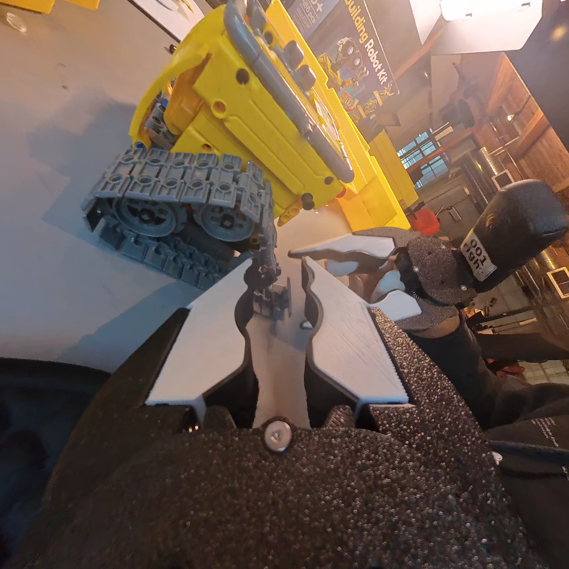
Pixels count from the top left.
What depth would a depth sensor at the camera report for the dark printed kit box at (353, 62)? Its depth is about 56.0 centimetres.
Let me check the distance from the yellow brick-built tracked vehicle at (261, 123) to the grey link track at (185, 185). ~4.5 centimetres
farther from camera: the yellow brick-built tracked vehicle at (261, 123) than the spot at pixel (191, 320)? yes
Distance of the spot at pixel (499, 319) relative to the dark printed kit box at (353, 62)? About 543.1 centimetres.
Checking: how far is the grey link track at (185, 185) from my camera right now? Close to 10.8 centimetres.
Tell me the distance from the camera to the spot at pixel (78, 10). That's 18.8 centimetres.
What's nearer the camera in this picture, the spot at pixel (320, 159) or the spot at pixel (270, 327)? That would be the spot at pixel (320, 159).
